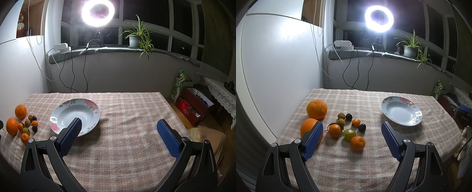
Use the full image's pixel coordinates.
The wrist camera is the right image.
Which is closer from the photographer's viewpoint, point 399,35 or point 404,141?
point 404,141

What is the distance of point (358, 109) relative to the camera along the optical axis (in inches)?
13.71

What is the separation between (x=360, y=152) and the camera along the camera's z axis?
0.662ft

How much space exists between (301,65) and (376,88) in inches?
24.24

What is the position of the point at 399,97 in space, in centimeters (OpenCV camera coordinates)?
(21.6, -0.4, 37.3)

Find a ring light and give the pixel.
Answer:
(379, 18)

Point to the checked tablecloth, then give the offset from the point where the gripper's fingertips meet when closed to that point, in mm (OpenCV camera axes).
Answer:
(354, 159), offset (5, 113, 52)

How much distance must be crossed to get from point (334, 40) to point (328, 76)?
77.2 centimetres

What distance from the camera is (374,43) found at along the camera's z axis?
670mm

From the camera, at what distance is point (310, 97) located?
0.410 m

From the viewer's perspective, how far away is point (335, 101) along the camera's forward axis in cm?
38.5

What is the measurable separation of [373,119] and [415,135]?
0.536 feet

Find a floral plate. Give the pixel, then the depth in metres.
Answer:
(401, 113), 0.327 metres

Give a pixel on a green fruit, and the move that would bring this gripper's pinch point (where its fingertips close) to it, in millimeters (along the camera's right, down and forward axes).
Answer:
[349, 134], offset (-7, 60, 95)

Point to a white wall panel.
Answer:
(272, 66)

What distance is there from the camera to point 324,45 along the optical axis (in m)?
0.600

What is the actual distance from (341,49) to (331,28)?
0.324m

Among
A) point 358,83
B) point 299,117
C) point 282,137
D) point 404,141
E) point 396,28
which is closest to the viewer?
point 404,141

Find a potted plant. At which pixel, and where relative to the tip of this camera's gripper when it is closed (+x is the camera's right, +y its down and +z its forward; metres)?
(411,48), offset (0.524, -0.479, 0.464)

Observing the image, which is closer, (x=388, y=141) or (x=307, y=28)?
(x=388, y=141)

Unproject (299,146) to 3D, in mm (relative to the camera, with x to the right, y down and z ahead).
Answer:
(-48, 44, 64)

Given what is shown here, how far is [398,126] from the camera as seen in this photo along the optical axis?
0.273 m

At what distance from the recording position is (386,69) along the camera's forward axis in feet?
2.212
